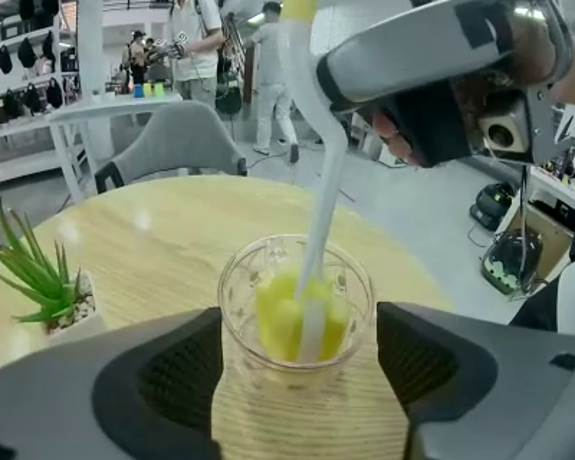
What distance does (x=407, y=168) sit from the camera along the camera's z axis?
2.681m

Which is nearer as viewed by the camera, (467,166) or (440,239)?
(440,239)

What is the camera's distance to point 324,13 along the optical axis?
2.796 m

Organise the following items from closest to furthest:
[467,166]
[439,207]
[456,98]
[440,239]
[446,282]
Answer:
[456,98]
[446,282]
[440,239]
[439,207]
[467,166]

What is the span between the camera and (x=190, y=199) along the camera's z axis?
0.348 meters

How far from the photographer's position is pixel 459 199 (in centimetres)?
213.3

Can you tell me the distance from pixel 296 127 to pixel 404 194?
1961 mm

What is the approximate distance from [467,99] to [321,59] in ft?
0.349

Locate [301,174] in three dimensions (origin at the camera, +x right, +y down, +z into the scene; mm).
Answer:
(141, -574, 2193)

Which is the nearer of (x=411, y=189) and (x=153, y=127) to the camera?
(x=153, y=127)

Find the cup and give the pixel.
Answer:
(295, 316)

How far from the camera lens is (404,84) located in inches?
2.92

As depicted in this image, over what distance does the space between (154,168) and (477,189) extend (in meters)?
3.691

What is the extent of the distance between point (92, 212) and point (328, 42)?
174.29 inches

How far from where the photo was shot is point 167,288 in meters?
0.215

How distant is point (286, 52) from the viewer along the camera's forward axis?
0.074 m

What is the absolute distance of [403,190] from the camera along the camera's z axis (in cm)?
213.9

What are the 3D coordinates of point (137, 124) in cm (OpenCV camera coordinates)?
(-208.4, -139.8, 243.6)
